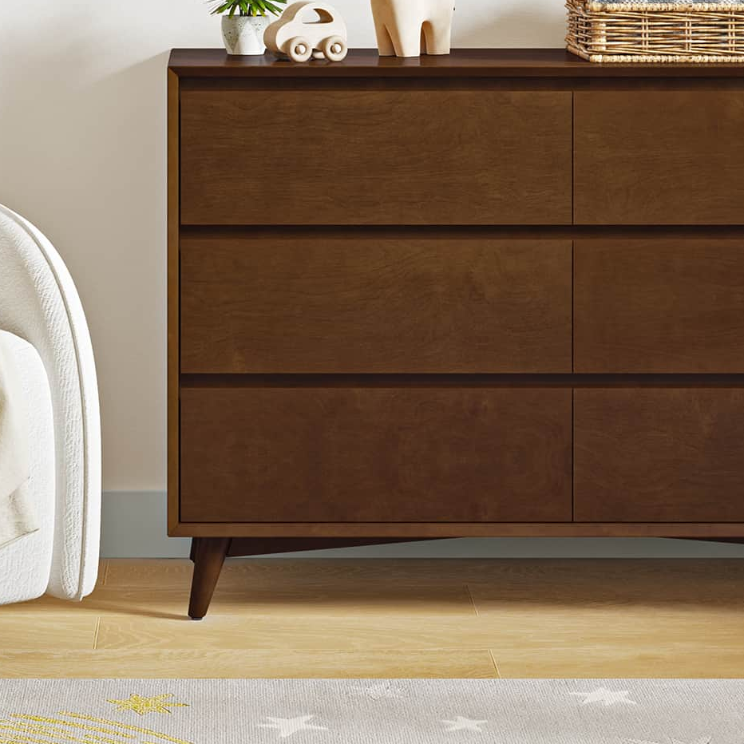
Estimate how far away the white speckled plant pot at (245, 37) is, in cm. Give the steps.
Endpoints: (220, 19), (271, 19)
Real span ~ 8.1 cm
Span in the image = 271 - 220 = 51 px
Focal length ~ 1540 px
Depth = focal length * real span / span in the image = 1540 * 8.1 / 51 = 244.6 cm
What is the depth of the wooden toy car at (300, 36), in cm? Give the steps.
Endpoints: (263, 34), (347, 34)
Real span ~ 13.1 cm
Span in the image = 347 - 263 = 84 px
Depth = focal length * real span / span in the image = 1540 * 13.1 / 84 = 240.2 cm
